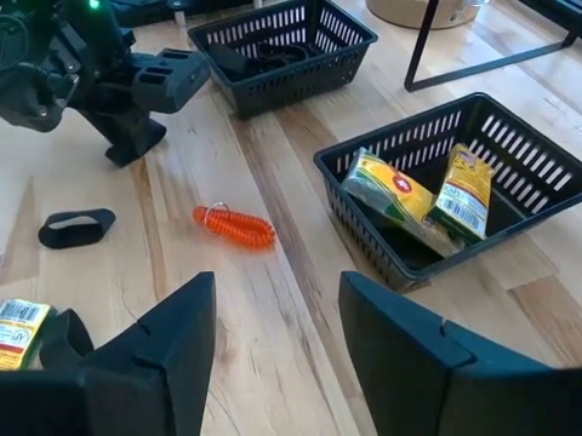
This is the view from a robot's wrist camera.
Q: If this photo were flipped left-to-right, would the yellow packet seen at (4, 351) appear to the right or left of the orange coil seen at (246, 229)?
A: right
Q: Suppose the orange coil seen at (246, 229) gets towed away from the yellow packet seen at (4, 351). Which side of the orange coil seen at (246, 229) is at the back, right or left?
A: left
Q: If this photo were turned upside down, which would then appear lower in it: the orange coil seen at (246, 229) or the yellow packet seen at (4, 351)?
A: the orange coil
Q: Pushing it away from the image centre, which direction does the black basket seen at (543, 181) go: left or right?
A: right
